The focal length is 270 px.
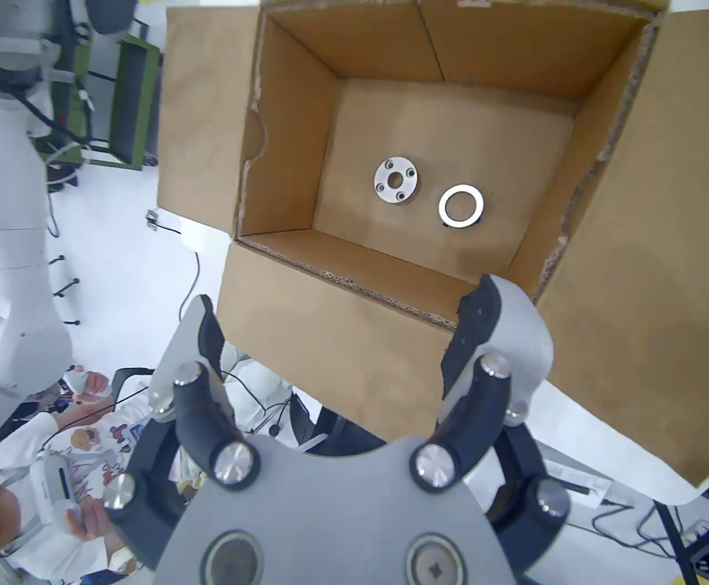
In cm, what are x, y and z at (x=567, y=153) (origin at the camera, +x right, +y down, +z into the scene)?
(22.3, -12.8, 24.0)

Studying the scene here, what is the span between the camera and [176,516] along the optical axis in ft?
0.20

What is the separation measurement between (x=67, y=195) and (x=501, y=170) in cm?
319.6

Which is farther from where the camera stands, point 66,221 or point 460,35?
point 66,221

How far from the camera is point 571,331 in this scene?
0.16 metres

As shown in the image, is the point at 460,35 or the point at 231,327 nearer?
the point at 460,35

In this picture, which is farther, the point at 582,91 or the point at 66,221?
the point at 66,221

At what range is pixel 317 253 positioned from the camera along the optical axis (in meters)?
0.32

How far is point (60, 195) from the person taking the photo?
220.1cm

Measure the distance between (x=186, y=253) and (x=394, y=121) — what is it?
1573 millimetres

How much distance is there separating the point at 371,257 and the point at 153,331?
82.97 inches

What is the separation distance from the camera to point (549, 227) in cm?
20.9

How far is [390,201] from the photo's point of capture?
343 mm

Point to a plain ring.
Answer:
(461,206)

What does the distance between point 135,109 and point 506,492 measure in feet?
6.45

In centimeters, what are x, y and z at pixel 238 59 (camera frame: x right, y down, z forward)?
(-10.3, -22.6, 25.4)

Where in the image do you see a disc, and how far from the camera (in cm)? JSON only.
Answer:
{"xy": [394, 181], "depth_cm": 34.5}

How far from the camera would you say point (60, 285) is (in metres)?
2.54

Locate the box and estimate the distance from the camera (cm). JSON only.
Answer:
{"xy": [287, 165], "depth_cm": 35.1}

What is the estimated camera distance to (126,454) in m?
0.66
